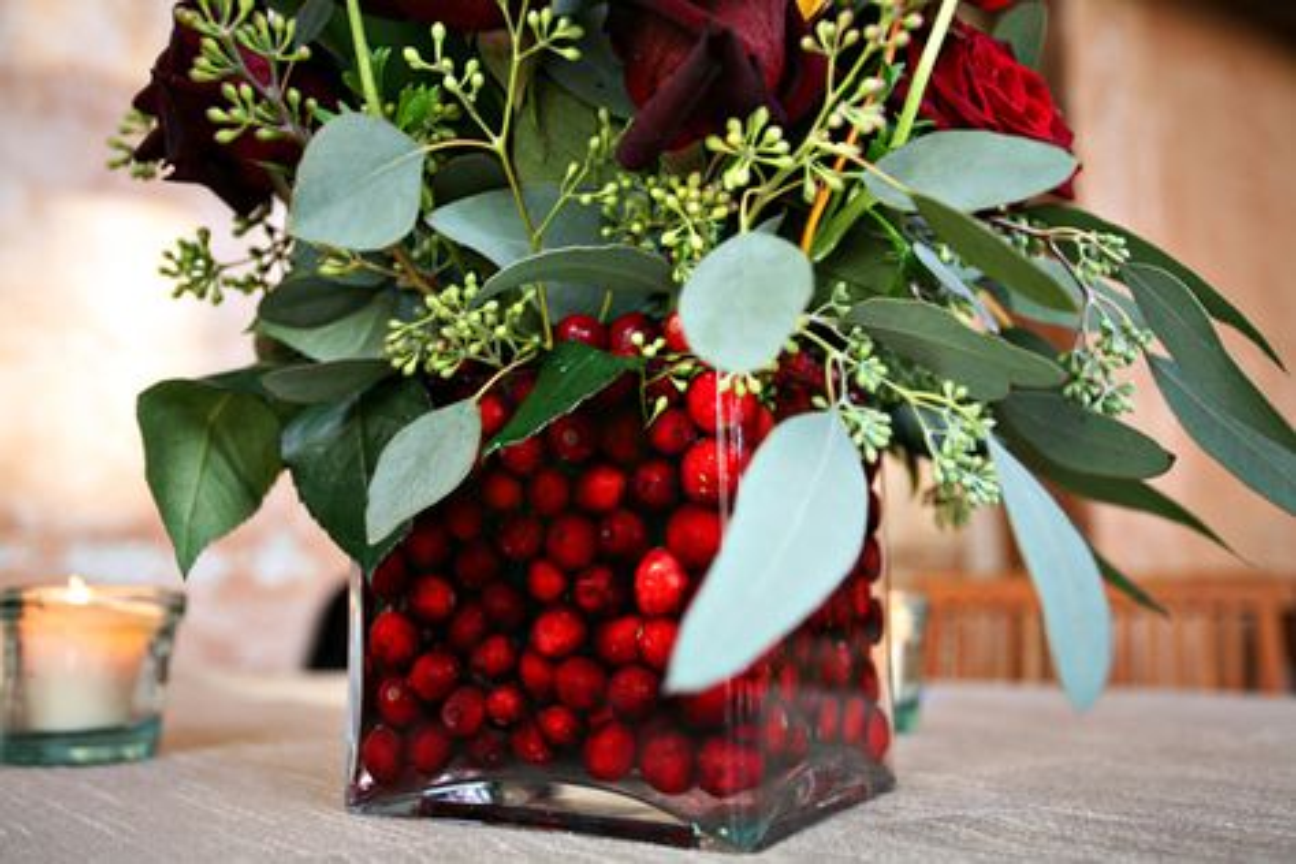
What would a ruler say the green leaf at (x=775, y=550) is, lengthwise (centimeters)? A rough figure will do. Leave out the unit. 7
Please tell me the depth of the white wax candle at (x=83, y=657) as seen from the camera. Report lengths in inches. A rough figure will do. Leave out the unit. 27
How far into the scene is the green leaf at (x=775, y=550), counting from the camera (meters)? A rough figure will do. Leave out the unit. 0.45
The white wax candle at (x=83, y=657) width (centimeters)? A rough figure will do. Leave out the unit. 5
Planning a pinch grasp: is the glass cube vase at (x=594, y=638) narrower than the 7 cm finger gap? nope
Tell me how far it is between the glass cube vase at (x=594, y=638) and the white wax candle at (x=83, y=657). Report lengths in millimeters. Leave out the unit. 248
